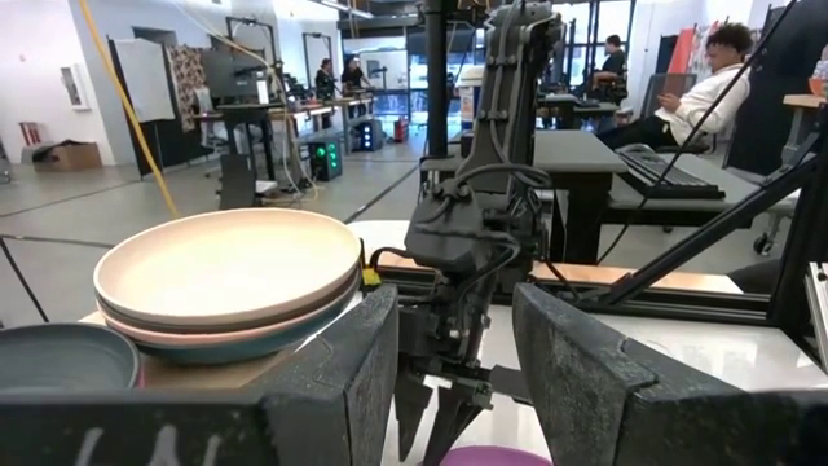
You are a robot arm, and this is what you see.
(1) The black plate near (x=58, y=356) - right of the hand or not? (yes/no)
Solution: no
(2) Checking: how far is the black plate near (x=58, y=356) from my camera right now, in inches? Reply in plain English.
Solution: It's roughly 10.7 inches from the lens.
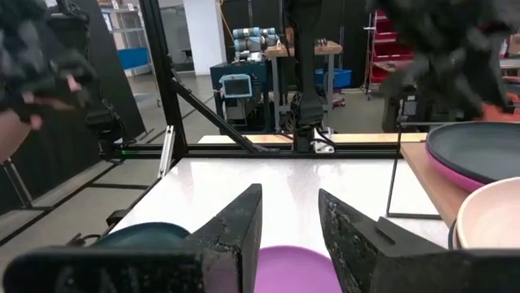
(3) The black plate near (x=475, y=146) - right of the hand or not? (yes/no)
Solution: yes
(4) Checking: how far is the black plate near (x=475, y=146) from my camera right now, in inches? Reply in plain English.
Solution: It's roughly 13.3 inches from the lens.
